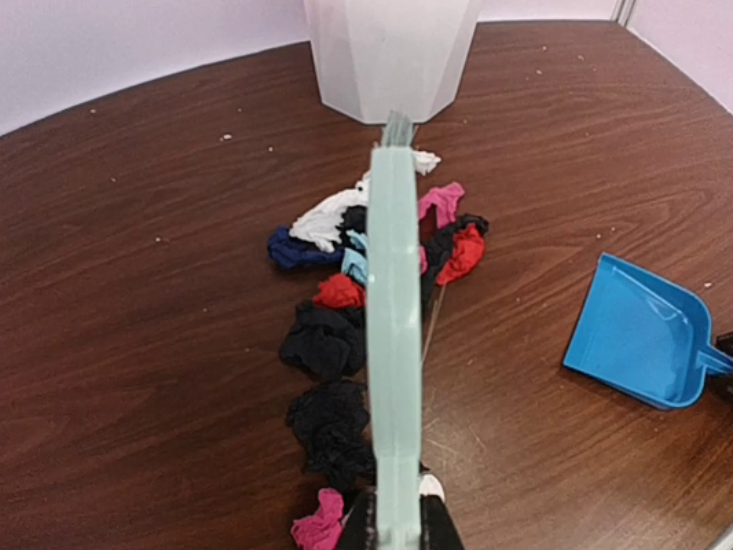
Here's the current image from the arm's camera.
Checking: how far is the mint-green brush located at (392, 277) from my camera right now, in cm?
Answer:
8.5 centimetres
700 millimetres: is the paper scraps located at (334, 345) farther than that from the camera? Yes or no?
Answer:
no
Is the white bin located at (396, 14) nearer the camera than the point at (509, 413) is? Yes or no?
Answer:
no
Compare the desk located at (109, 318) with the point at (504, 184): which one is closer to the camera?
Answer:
the desk located at (109, 318)
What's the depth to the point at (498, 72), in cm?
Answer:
55.1 centimetres
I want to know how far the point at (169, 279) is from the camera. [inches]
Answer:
13.9 inches
